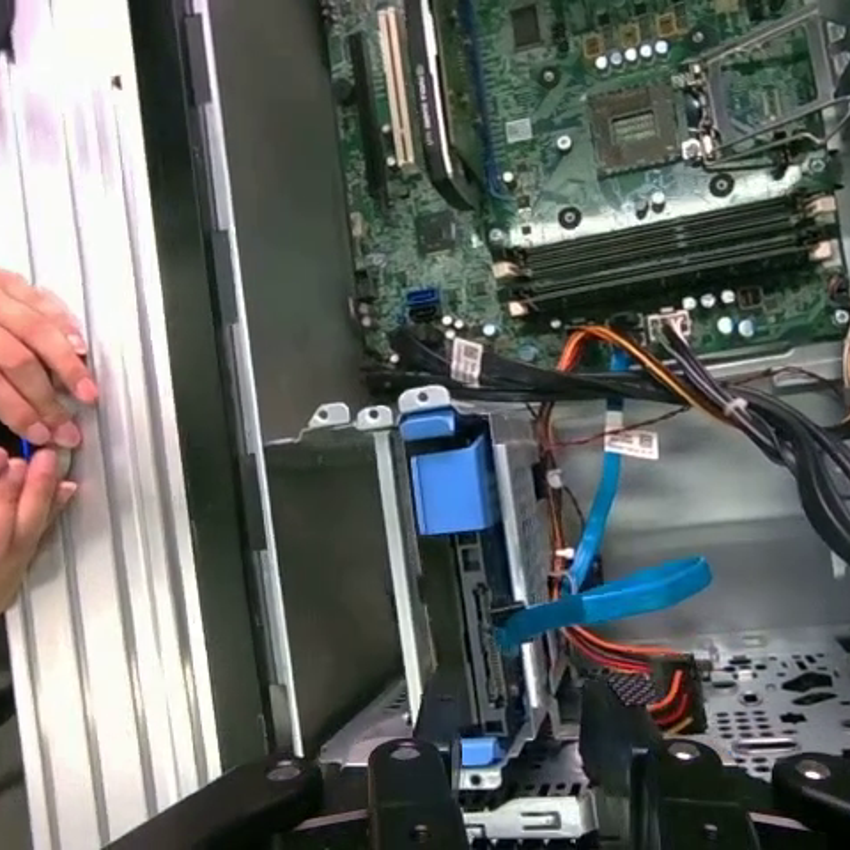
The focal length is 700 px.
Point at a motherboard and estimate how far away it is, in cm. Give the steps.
Pixel: (564, 163)
Edge pixels: (346, 182), (838, 182)
Size in pixels = 838 - 346 = 492 px
Real size: about 25.4 cm
Depth = focal length * real size / size in pixels = 700 * 25.4 / 492 = 36.1 cm
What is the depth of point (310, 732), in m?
0.255
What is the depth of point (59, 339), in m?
0.440
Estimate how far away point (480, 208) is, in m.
0.372
